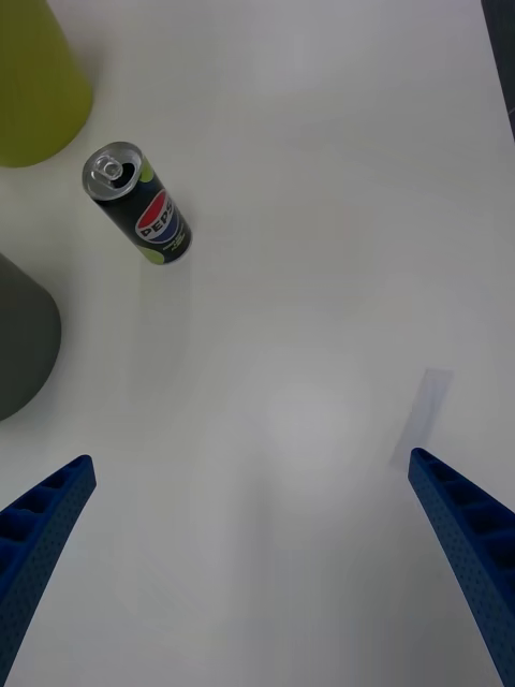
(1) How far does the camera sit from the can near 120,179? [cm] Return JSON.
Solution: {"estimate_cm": 31.7}
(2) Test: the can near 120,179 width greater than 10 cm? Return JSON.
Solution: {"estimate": false}
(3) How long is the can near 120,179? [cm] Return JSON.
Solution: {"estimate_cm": 11.2}
